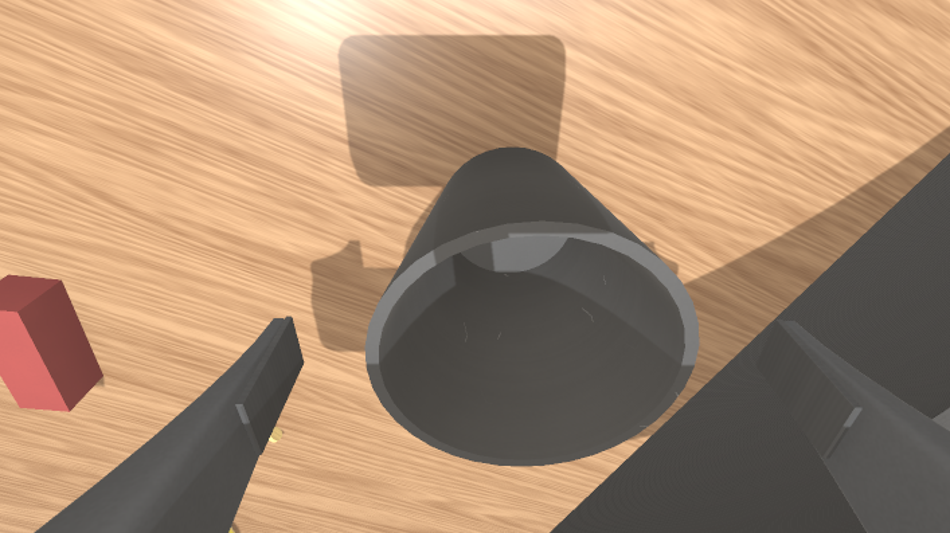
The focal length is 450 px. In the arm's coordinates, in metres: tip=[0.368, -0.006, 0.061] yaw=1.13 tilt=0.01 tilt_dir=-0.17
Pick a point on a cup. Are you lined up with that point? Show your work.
Cup: at (528, 321)
Spot straight below the gripper: (511, 207)
Offset right in the image ≈ 0.006 m
Offset up in the image ≈ -0.031 m
Image right, in the arm's axes = (cos(yaw), sin(yaw)) = (cos(1.13), sin(1.13)) = (0.427, 0.904)
Image up, in the arm's axes = (-sin(yaw), cos(yaw)) = (-0.904, 0.427)
Move = offset right * image right + offset up * image up = 0.006 * (0.427, 0.904) + (-0.031) * (-0.904, 0.427) = (0.031, -0.008) m
New position = tip + move = (0.368, -0.006) + (0.031, -0.008) = (0.399, -0.014) m
Distance to move = sqrt(0.031^2 + (-0.008)^2) = 0.032 m
Lined up (within 0.02 m)? 0.032 >= 0.02, so no
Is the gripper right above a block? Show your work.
Block: at (34, 341)
Spot straight below the gripper: (511, 207)
Offset right in the image ≈ -0.183 m
Offset up in the image ≈ -0.050 m
Image right, in the arm's axes = (cos(yaw), sin(yaw)) = (cos(1.13), sin(1.13)) = (0.427, 0.904)
Image up, in the arm's axes = (-sin(yaw), cos(yaw)) = (-0.904, 0.427)
Move = offset right * image right + offset up * image up = -0.183 * (0.427, 0.904) + (-0.050) * (-0.904, 0.427) = (-0.033, -0.187) m
New position = tip + move = (0.368, -0.006) + (-0.033, -0.187) = (0.335, -0.193) m
Distance to move = sqrt((-0.033)^2 + (-0.187)^2) = 0.190 m
Lined up (within 0.02 m)? 0.190 >= 0.02, so no
